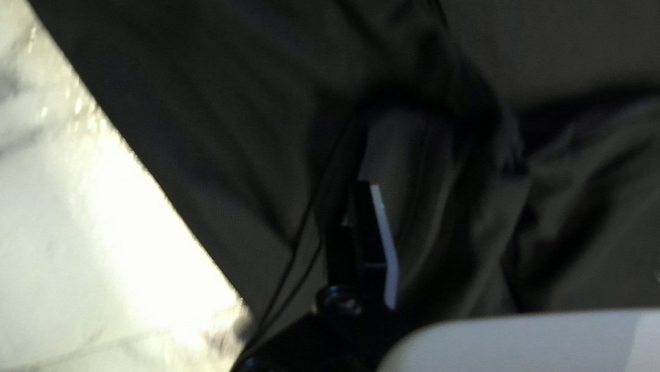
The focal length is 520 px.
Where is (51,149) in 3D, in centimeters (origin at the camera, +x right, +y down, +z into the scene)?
(-11.2, -1.5, 20.5)

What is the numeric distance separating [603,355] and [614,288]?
205 mm

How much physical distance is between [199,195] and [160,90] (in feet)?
0.153

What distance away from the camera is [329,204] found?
224 mm

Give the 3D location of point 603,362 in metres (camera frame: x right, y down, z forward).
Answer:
(0.037, 0.024, 0.071)

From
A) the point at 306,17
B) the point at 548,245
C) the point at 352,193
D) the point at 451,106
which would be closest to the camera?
the point at 352,193

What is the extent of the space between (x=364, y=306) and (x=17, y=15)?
0.168 m

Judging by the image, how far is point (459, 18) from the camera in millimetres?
201

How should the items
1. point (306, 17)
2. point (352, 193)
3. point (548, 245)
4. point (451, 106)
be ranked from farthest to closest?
point (548, 245), point (451, 106), point (306, 17), point (352, 193)

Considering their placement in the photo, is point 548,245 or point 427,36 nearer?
point 427,36

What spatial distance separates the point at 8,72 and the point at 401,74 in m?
0.150

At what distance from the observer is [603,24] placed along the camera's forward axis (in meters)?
0.210

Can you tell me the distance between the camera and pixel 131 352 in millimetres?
253

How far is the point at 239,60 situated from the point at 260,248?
0.274 feet

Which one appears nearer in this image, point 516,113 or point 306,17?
point 306,17

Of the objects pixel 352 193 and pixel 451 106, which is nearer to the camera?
pixel 352 193

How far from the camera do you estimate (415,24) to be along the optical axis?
0.649 ft

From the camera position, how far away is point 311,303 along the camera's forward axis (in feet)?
0.805

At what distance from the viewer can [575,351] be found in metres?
0.072

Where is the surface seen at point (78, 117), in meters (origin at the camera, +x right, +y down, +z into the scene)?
(-0.099, -0.027, 0.201)

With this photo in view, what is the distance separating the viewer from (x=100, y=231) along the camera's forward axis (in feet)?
0.732

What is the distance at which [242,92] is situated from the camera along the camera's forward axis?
0.664 ft
